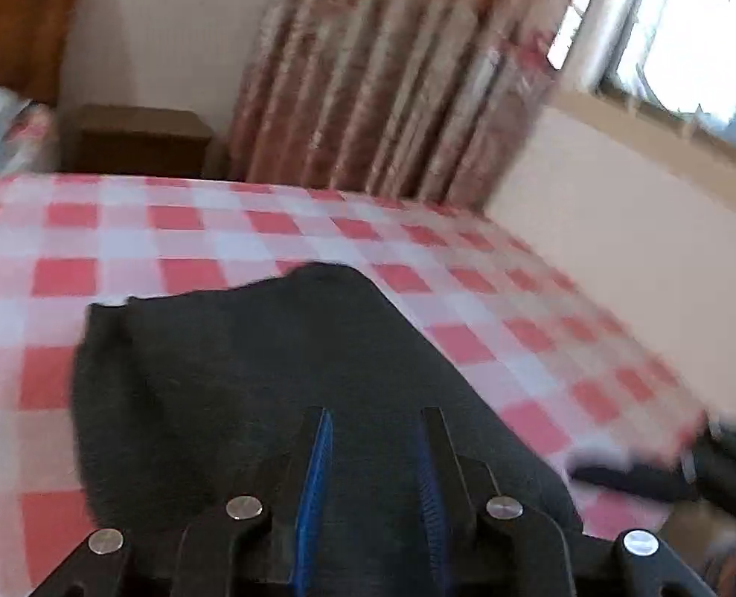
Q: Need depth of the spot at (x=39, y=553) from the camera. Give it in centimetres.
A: 13.8
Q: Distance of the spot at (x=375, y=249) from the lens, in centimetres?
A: 51.7
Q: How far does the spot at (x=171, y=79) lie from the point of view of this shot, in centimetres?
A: 146.3
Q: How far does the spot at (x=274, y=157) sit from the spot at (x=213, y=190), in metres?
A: 0.908
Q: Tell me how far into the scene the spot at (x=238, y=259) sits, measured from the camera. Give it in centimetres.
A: 39.9
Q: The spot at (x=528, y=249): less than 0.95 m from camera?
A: yes
